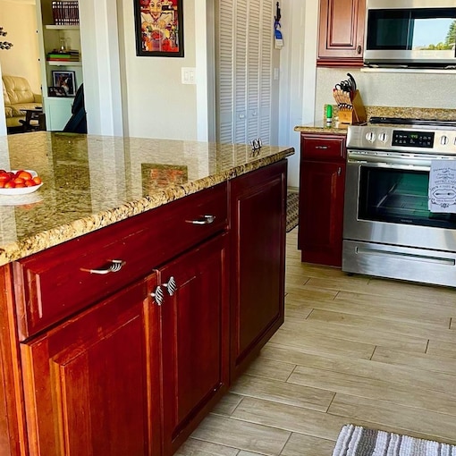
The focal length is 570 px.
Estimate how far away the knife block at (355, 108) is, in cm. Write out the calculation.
Endpoints: (356, 90), (356, 124)
Physical size ≈ 22.5 cm
Size in the image = 124 - 90 = 34 px
Depth = focal length × physical size / size in the image = 570 × 22.5 / 34 = 377.2 cm
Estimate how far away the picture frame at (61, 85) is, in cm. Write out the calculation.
Endpoints: (48, 86), (78, 86)
Physical size ≈ 29.1 cm
Size in the image = 78 - 48 = 30 px
Depth = focal length × physical size / size in the image = 570 × 29.1 / 30 = 552.9 cm
